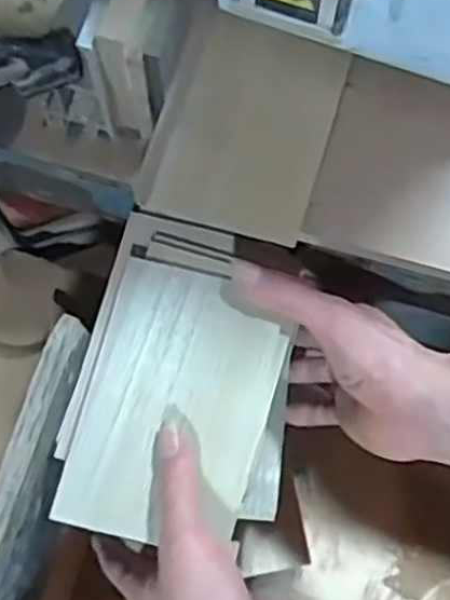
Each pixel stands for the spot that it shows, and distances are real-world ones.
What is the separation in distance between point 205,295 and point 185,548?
15.2 centimetres

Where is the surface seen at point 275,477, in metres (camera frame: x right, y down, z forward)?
(0.032, 0.112, 0.495)

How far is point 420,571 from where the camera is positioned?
629mm

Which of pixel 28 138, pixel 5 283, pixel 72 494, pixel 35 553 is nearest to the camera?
pixel 72 494

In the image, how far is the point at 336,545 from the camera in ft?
2.098

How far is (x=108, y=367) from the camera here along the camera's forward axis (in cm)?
45.7

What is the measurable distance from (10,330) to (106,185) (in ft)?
0.480

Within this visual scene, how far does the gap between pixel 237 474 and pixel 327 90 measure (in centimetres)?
25.3

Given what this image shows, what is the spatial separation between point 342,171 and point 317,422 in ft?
0.608

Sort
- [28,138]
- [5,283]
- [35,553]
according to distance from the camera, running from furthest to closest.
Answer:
[5,283]
[28,138]
[35,553]

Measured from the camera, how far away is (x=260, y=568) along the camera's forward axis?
1.774 ft

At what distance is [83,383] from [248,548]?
176 millimetres

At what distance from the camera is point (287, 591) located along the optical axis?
2.059ft

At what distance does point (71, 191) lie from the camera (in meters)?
0.555

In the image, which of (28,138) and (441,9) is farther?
(28,138)

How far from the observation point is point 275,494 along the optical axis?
489 millimetres

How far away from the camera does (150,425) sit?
44.9 centimetres

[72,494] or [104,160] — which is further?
[104,160]

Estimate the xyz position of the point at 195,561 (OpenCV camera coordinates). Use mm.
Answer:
(-14, 129, 386)

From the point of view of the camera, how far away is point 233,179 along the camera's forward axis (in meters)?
0.542

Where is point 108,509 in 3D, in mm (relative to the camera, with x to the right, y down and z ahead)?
(-64, 115, 429)

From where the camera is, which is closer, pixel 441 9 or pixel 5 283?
pixel 441 9

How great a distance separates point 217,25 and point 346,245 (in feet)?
0.529
